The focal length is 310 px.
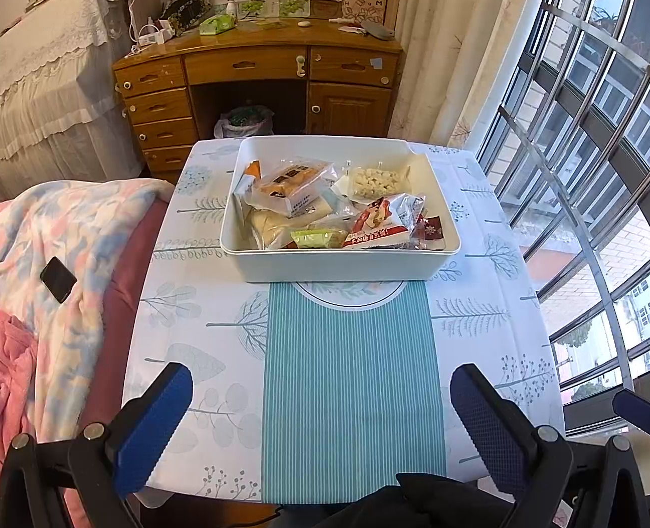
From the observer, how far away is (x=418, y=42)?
780 millimetres

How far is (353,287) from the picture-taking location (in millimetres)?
441

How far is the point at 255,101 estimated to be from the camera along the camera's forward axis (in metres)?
1.45

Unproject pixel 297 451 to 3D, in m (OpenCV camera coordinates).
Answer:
(-0.032, 0.220, 0.315)

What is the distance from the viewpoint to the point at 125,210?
1.960 feet

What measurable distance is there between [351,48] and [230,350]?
1.08 meters

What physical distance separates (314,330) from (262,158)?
0.32 m

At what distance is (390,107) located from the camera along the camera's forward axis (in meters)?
1.13

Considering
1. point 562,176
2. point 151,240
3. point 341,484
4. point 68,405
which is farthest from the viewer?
point 562,176

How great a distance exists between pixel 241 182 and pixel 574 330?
0.71 m

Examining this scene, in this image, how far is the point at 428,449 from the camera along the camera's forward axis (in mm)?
321

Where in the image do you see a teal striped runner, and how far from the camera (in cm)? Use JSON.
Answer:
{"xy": [349, 380], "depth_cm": 36.8}

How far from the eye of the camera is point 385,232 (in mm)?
353

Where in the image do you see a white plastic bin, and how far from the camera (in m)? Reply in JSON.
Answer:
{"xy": [334, 268], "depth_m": 0.401}

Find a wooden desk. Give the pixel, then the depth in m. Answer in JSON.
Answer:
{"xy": [260, 79], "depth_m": 1.035}

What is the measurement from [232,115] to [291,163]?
1.23 metres

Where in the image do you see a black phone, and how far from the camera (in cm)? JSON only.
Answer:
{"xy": [57, 279], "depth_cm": 54.9}

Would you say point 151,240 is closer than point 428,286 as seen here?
No

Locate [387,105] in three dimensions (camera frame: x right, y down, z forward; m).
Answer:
(0.255, -0.647, 1.124)

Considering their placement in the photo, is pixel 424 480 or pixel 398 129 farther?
pixel 398 129

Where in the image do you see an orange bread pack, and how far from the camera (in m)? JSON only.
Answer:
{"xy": [292, 182], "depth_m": 0.395}

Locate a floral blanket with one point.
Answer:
(44, 250)

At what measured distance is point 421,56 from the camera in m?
0.77
